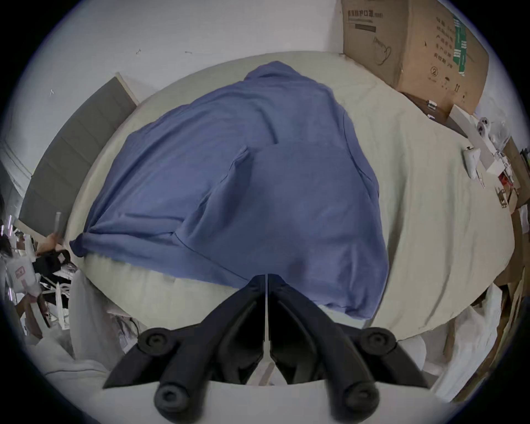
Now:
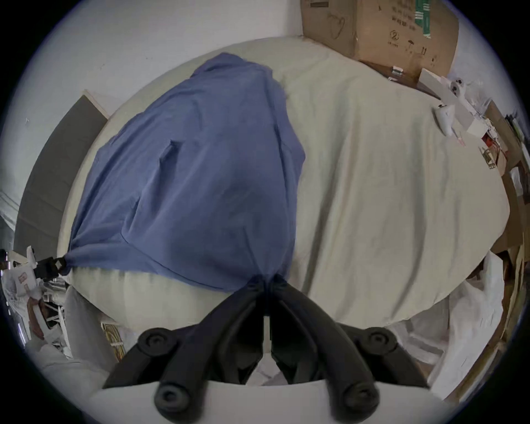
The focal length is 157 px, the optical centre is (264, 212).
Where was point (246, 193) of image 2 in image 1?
[331, 218]
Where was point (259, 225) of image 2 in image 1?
[343, 249]
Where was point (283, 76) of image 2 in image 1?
[343, 101]
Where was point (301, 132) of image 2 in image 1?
[370, 166]
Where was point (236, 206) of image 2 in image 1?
[322, 230]
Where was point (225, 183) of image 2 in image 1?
[311, 205]
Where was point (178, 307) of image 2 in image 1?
hidden
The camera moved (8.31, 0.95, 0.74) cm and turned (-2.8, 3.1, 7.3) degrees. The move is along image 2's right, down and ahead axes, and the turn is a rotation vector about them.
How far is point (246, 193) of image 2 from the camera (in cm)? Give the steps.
In image 1: (331, 218)
Lens distortion: small
Without the rotation = (331, 218) rotated by (2.8, -3.1, -7.3) degrees = (321, 202)
Parallax in x = 321 - 246 = 75 px
Pixels from centre = 321 - 264 = 57 px
Depth = (focal length × move right - pixels from centre × move ahead) / parallax = (157 × 8.31 - 57 × 0.74) / 75 = (1304.67 - 42.18) / 75 = 1262.49 / 75 = 16.8 cm
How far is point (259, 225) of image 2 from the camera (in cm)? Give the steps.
In image 1: (343, 249)
Lens distortion: too large to triangulate
Estimated depth ≈ 14.7 cm
